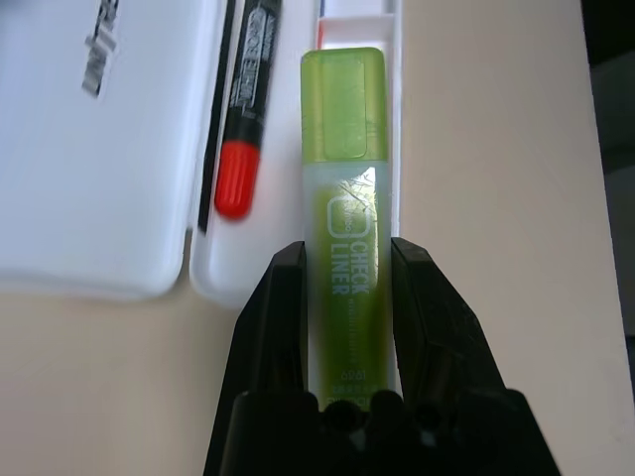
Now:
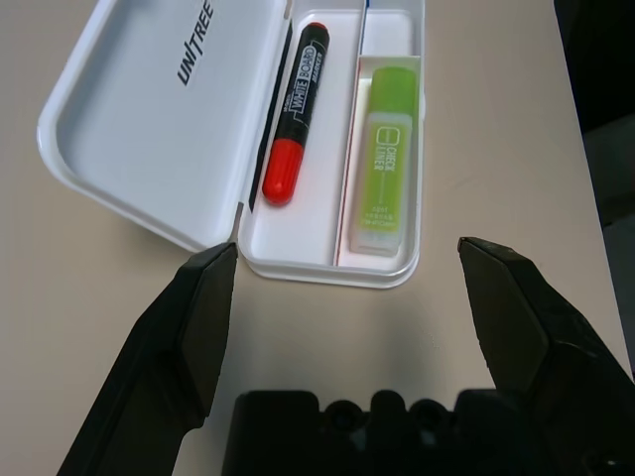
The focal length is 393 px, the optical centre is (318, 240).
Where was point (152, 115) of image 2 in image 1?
[58, 148]
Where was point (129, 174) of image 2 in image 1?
[40, 230]
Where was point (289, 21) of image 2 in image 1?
out of view
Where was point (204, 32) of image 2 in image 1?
[114, 14]
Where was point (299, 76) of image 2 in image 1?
[246, 55]
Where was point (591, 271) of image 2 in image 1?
[596, 279]
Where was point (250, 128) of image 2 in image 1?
[193, 129]
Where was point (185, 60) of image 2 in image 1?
[91, 63]
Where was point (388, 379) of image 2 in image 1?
hidden
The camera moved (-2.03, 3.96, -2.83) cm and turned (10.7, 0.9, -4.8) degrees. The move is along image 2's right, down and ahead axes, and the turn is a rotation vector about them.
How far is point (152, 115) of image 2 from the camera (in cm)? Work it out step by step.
In image 1: (58, 148)
Lens distortion: small
Without the rotation = (58, 148) rotated by (-10.7, -0.9, 4.8) degrees = (63, 201)
Shift in x = 63 − 152 = -89 px
Pixels from centre = 63 − 318 = -255 px
Depth = (focal length × move right − pixels from centre × move ahead) / shift = (393 × (-2.03) − (-255) × (-2.83)) / (-89) = (-797.79 − 721.65) / (-89) = -1519.44 / (-89) = 17.1 cm
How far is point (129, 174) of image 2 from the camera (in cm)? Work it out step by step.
In image 1: (40, 230)
Lens distortion: small
Without the rotation = (40, 230) rotated by (-10.7, -0.9, 4.8) degrees = (27, 280)
Shift in y = 280 − 174 = 106 px
Pixels from centre = 280 − 240 = 40 px
Depth = (focal length × move down − pixels from centre × move ahead) / shift = (393 × 3.96 − 40 × (-2.83)) / 106 = (1556.28 − (-113.2)) / 106 = 1669.48 / 106 = 15.7 cm
